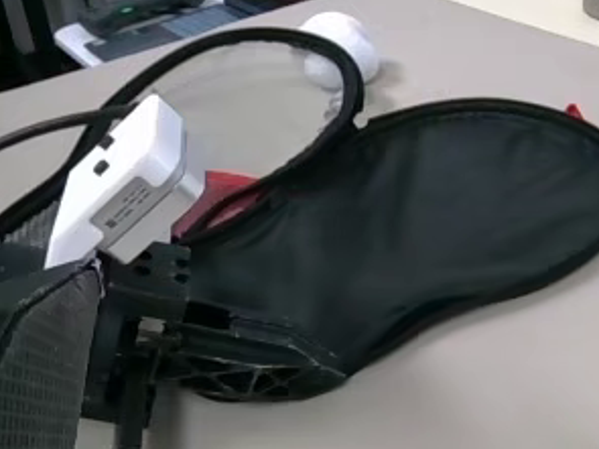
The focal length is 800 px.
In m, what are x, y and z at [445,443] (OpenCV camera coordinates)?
(0.053, 0.080, 0.294)

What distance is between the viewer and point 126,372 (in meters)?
0.295

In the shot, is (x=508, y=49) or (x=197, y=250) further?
(x=508, y=49)

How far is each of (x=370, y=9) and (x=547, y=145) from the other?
0.287 m

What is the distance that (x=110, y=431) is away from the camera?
31.8cm

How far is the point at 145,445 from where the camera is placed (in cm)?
30.7

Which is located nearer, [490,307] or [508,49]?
[490,307]

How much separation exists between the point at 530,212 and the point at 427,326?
10.0cm

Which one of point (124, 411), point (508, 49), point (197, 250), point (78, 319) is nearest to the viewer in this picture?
point (78, 319)

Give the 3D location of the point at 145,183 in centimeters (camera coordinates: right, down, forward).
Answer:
(-4.9, -1.3, 25.6)

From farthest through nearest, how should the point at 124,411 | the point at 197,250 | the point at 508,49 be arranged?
the point at 508,49, the point at 197,250, the point at 124,411

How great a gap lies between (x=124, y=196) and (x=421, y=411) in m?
0.140

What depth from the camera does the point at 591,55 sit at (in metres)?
0.563

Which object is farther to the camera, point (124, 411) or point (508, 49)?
point (508, 49)

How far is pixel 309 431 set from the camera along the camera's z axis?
306 millimetres

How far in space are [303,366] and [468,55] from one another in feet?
1.156

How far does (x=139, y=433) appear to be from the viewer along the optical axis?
0.282 metres

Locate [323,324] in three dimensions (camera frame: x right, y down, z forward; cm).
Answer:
(1.1, 4.4, 35.3)

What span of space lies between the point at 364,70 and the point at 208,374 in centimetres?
31.7

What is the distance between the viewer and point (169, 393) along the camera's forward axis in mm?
330

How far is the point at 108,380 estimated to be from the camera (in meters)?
0.294

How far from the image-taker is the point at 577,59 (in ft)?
1.837

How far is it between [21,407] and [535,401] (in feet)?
0.862
